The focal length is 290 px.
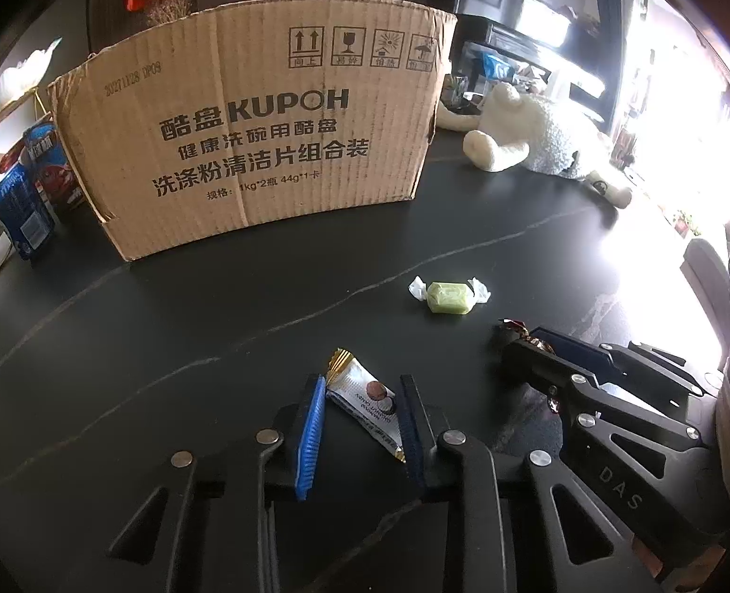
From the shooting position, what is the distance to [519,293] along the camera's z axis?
177 mm

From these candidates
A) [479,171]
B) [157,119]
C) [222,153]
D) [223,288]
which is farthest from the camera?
[479,171]

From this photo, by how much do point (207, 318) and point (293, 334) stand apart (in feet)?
0.169

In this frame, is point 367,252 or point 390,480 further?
point 367,252

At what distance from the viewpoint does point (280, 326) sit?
14.8cm

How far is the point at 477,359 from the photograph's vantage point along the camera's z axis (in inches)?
5.74

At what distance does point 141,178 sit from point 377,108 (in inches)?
5.67

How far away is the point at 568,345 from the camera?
0.410 feet

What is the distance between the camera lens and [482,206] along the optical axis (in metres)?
0.232

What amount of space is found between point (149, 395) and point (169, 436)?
0.086ft

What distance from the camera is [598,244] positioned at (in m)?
0.235

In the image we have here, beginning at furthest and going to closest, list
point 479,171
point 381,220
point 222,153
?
point 479,171, point 381,220, point 222,153

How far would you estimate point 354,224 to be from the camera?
0.199 meters

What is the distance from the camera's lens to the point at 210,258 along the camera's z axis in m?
0.171

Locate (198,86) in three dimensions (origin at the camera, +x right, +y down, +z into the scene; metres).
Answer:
(-0.080, -0.104, 0.096)

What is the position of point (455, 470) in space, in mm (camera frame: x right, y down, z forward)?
(25, 47, 67)

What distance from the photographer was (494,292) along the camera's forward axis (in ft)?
0.575

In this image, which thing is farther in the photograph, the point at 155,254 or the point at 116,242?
the point at 155,254

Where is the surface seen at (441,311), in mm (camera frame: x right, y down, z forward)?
(43, 8, 158)

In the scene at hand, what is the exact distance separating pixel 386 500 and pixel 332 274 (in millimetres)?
125

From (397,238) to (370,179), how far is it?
0.150 ft

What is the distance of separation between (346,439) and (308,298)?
7.8 centimetres

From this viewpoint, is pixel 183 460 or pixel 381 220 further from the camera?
pixel 381 220
